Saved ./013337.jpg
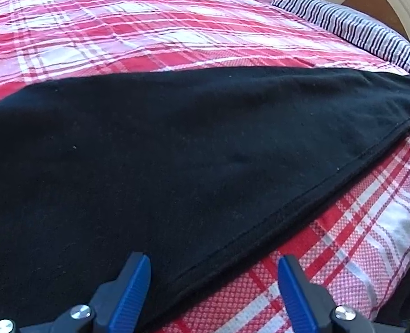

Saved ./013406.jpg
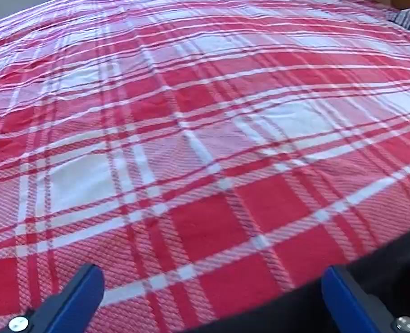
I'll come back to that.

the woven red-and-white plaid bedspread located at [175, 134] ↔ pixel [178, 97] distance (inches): 1.9
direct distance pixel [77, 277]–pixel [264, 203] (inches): 3.8
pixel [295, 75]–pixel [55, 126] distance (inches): 8.6
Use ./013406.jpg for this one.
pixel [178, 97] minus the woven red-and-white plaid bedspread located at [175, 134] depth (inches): 1.3
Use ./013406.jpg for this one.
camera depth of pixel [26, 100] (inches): 9.2
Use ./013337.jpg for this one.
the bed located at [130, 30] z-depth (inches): 12.1
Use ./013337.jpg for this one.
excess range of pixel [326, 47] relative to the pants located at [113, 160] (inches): 13.6
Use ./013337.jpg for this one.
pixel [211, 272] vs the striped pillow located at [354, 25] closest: pixel [211, 272]
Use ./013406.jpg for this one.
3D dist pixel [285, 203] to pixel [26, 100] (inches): 10.2
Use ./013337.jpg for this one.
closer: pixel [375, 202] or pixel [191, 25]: pixel [375, 202]
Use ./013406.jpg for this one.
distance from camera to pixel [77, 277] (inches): 3.4
